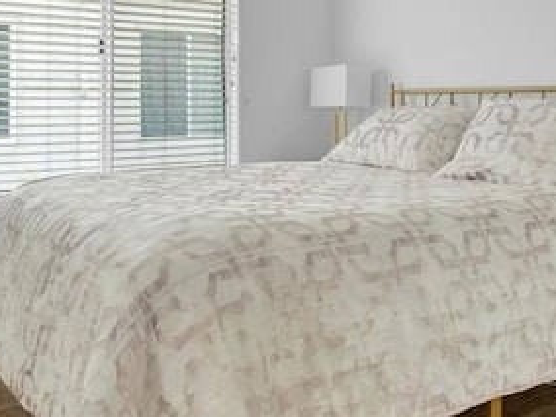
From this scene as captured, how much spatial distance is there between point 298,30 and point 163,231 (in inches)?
117

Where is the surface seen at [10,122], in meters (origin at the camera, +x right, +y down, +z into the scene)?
(-1.32, -0.43, 3.37)

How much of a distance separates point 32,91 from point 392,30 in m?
2.03

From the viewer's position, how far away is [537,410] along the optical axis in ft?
8.04

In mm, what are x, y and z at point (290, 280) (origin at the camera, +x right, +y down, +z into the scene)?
(29, 157, 1548)

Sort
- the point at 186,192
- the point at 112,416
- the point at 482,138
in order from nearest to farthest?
1. the point at 112,416
2. the point at 186,192
3. the point at 482,138

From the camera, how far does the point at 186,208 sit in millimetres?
1867

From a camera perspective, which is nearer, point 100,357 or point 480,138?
point 100,357

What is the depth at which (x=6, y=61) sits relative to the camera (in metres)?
3.32

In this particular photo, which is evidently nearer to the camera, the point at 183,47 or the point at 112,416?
the point at 112,416

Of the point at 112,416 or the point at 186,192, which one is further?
the point at 186,192

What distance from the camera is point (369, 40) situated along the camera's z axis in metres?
4.11

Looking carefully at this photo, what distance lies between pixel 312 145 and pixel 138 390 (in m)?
3.19

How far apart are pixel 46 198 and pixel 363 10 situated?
2599mm

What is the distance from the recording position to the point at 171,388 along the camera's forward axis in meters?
1.36

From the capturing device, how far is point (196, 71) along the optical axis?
3946 millimetres

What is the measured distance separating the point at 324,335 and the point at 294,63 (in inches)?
116

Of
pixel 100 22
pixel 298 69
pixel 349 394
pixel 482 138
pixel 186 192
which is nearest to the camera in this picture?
pixel 349 394

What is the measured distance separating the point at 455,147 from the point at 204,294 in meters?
1.92

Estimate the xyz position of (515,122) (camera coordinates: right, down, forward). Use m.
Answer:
(0.95, -0.35, 2.69)

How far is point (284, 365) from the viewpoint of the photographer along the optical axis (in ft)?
4.96

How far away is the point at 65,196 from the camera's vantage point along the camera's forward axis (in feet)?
7.14

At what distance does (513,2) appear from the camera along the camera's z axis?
126 inches
